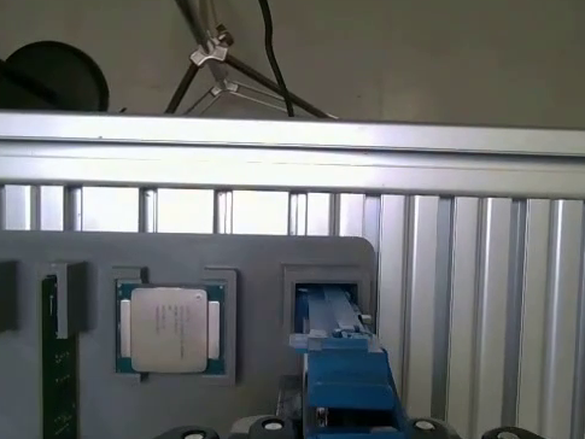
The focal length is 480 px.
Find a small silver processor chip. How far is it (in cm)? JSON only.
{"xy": [168, 315], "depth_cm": 23.4}
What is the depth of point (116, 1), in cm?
102.1
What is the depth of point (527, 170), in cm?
26.3
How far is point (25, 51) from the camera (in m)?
0.949
